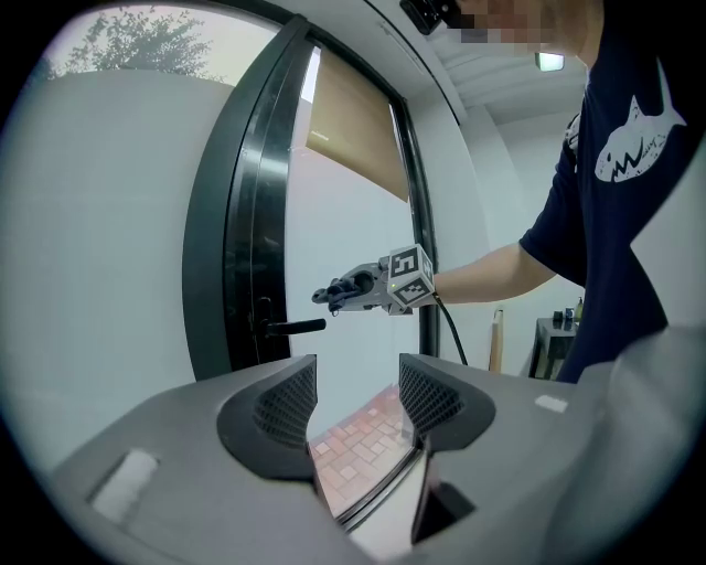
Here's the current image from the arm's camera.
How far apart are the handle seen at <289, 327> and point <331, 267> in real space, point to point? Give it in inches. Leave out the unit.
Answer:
8.1
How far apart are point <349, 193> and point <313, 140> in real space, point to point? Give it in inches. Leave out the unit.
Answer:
7.7
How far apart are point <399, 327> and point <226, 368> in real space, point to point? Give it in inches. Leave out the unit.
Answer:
24.4
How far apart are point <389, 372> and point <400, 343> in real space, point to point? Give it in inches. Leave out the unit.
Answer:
5.2
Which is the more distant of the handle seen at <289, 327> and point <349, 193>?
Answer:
point <349, 193>
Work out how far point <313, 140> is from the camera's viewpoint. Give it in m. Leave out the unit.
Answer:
0.395
